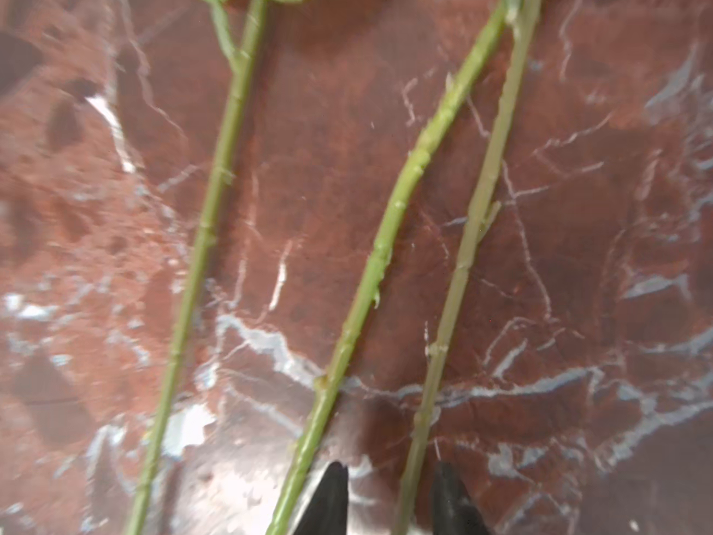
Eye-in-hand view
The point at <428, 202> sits 4 in from the camera.
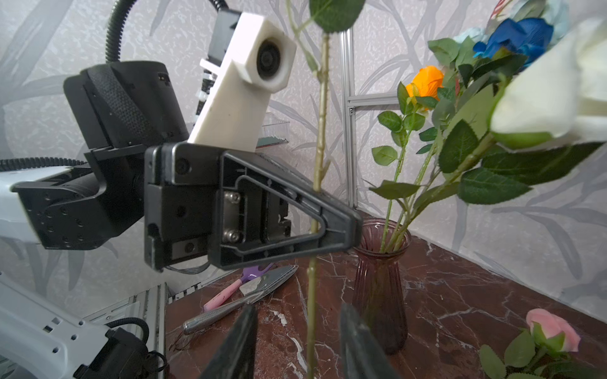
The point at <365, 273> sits 14 in from the camera.
